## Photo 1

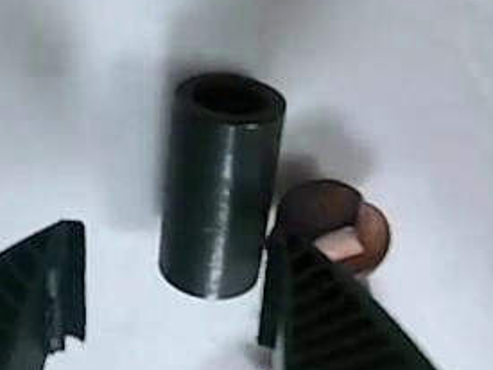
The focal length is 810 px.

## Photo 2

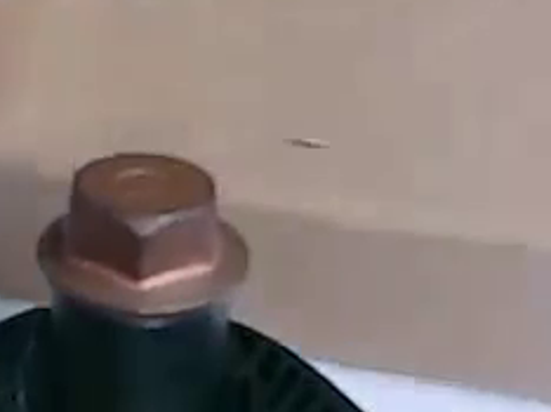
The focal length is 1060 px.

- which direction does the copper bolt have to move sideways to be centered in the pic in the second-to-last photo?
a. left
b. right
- a
